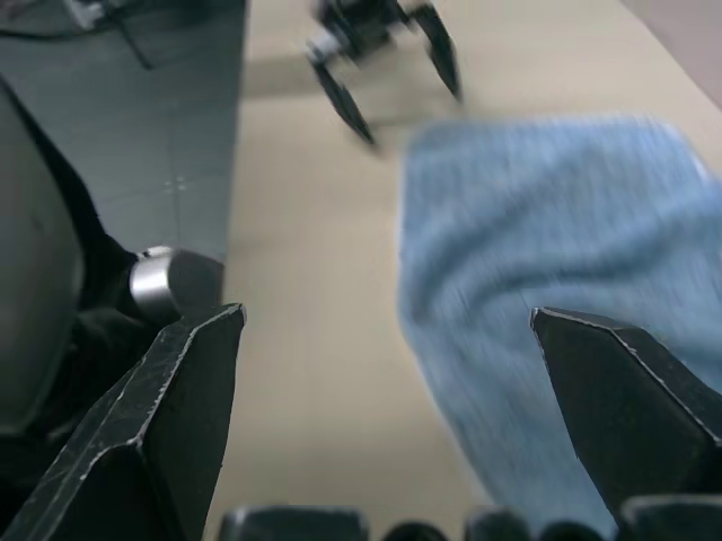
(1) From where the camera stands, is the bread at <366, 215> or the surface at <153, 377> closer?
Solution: not in the image
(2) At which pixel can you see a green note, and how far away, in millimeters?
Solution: can't see any green note
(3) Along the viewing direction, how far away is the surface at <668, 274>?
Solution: 253 mm
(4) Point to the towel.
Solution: <565, 258>
